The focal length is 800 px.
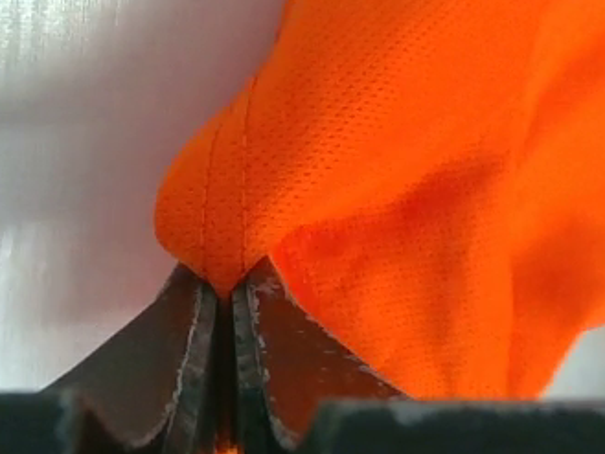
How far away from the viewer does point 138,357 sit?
0.296 feet

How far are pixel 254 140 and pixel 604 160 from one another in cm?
11.6

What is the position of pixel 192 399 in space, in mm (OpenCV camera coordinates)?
(-11, 17, 80)

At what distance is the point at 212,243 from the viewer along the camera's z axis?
130mm

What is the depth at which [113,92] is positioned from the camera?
0.156 metres

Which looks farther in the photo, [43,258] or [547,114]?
[547,114]

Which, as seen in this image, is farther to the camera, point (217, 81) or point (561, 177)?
point (561, 177)

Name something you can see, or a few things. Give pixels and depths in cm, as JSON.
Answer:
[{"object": "orange t-shirt", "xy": [591, 78], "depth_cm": 19.9}]

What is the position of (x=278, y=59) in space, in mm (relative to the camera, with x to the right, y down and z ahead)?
(-5, -30, 145)

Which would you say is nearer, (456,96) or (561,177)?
(456,96)

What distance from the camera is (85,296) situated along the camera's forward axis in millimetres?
171

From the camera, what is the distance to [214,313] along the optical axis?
0.108 meters

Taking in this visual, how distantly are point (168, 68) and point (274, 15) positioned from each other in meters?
0.027

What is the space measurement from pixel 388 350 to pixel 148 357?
10.3 cm

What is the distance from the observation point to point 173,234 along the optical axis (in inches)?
5.21

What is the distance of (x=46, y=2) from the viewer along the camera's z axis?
141 millimetres

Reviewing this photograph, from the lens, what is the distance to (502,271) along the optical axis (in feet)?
0.654

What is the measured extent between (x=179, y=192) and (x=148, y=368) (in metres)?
0.052
